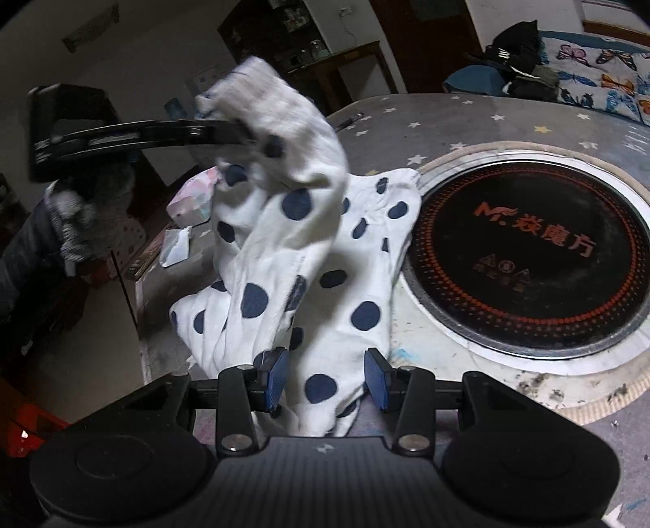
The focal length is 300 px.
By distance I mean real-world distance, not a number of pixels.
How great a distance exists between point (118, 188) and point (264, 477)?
0.240m

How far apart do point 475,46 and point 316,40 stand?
1.597 meters

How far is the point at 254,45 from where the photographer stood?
327.5 centimetres

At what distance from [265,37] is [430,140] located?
4.169 meters

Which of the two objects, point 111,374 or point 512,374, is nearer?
point 512,374

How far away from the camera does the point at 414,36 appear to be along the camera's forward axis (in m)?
1.863

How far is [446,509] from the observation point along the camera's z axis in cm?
3.6

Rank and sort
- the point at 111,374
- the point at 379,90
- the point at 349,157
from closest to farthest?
the point at 349,157, the point at 111,374, the point at 379,90

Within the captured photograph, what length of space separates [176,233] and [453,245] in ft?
1.336

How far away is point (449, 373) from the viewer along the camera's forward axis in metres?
0.160

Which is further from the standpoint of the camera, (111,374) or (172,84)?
(172,84)

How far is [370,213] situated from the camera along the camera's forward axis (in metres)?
0.274

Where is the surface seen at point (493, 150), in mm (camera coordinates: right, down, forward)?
(205, -158, 300)

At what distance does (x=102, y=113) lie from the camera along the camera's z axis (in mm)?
3011

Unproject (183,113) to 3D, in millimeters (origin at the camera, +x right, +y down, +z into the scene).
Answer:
(-2171, -2559, 3741)

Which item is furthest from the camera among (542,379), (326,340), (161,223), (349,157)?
(161,223)

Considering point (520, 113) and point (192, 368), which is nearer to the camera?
point (192, 368)

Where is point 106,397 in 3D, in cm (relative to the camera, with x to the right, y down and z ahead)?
(-144.2, 76.8, 149.6)

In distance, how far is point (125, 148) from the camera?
15.3 centimetres

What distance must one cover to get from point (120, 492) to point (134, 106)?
5.015m

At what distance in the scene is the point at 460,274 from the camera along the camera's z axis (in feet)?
0.684

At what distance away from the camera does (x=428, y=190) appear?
0.297 meters

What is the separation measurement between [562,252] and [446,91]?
1.418 metres
